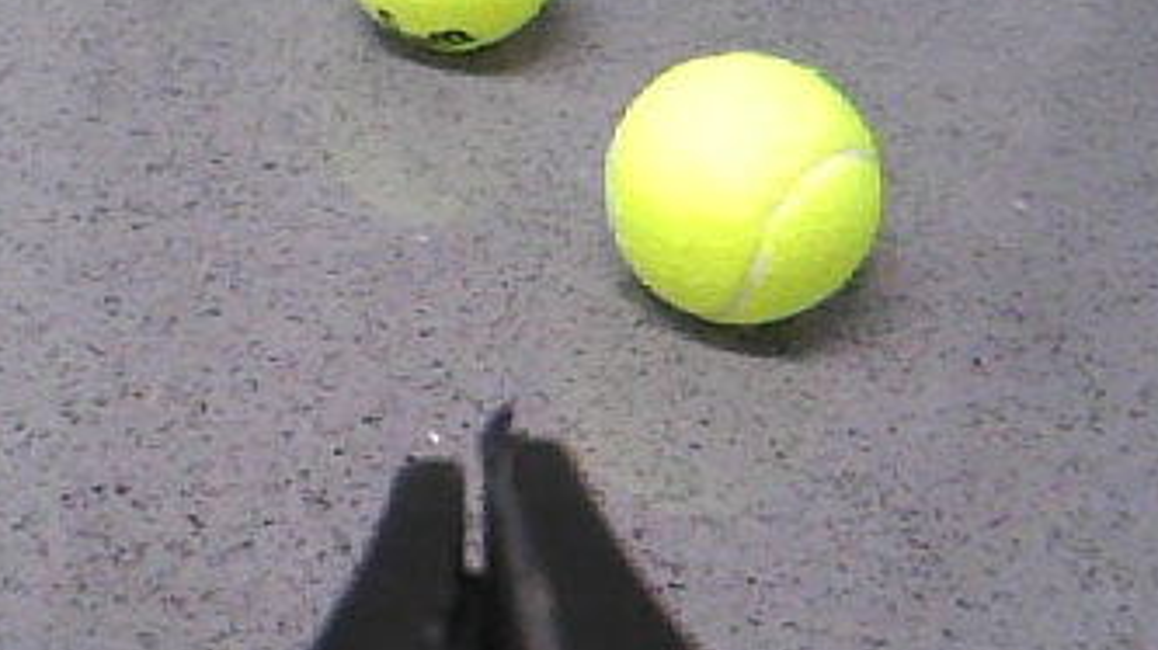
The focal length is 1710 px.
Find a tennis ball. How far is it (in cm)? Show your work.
Pixel: (738, 165)
Edges: (606, 187), (881, 187)
Size in the image = 881 - 606 = 275 px
True size ≈ 6.5 cm
Depth = focal length · true size / size in the image = 1710 · 6.5 / 275 = 40.4 cm
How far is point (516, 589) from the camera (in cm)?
9.2
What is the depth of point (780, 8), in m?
0.58
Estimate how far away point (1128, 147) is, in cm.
53.2
